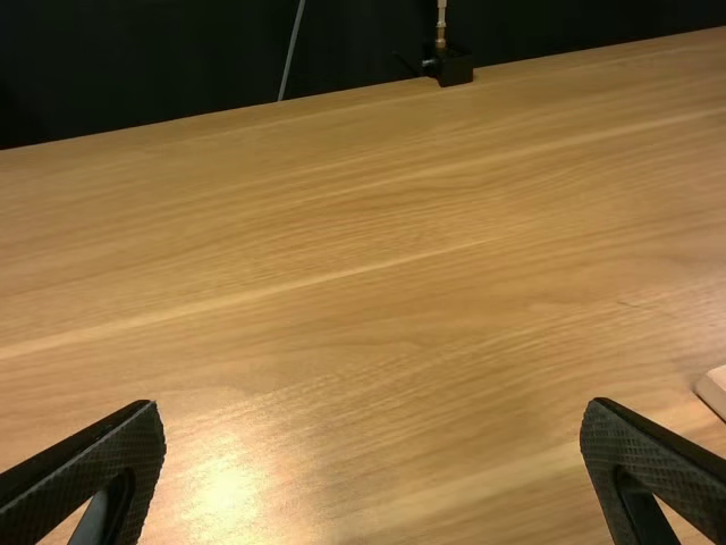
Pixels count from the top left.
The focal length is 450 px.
The distance between the lens and the spot at x=182, y=287 is 32 cm.
The distance between the lens and the spot at x=390, y=428 is 23 cm.
The distance between the lens and the spot at x=212, y=302 is 31 cm.
The distance between the lens and the spot at x=285, y=143 is 48 cm.
The distance between the lens and the spot at x=51, y=160 is 50 cm.
The distance between the lens and the spot at x=630, y=224 is 34 cm.
In this image, the depth of the spot at x=119, y=525 is roughly 7 cm.
